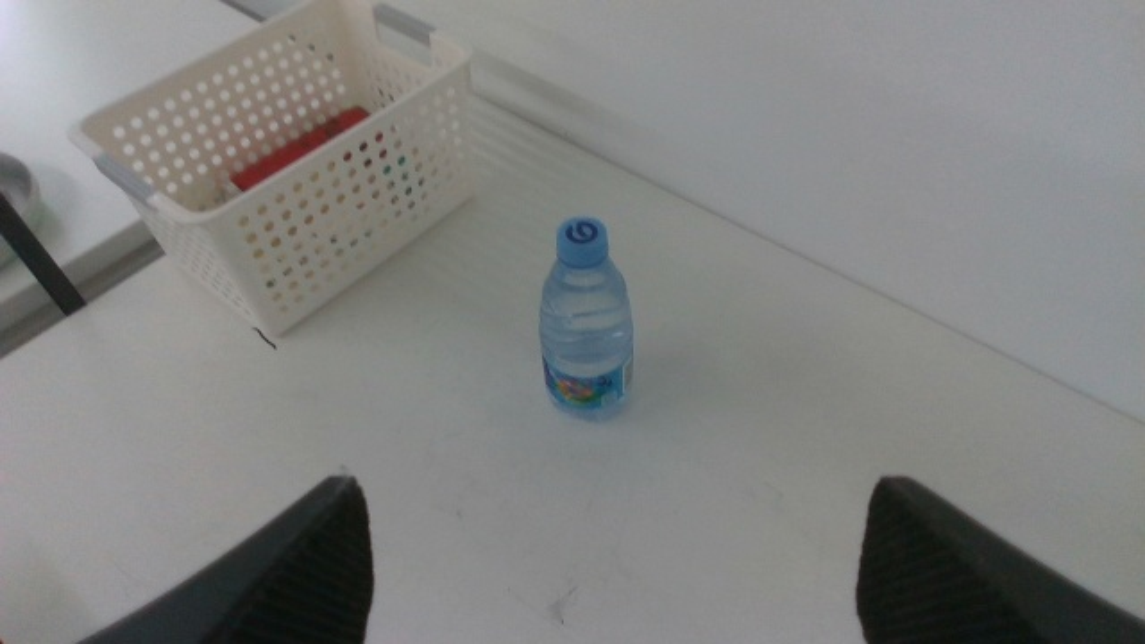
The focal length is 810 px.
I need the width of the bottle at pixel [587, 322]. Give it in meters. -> 0.060 meters.
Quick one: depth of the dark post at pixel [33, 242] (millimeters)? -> 606 millimeters.
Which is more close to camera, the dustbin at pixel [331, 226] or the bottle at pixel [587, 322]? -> The bottle.
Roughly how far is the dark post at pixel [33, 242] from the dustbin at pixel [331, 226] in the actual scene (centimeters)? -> 22.0 centimeters.
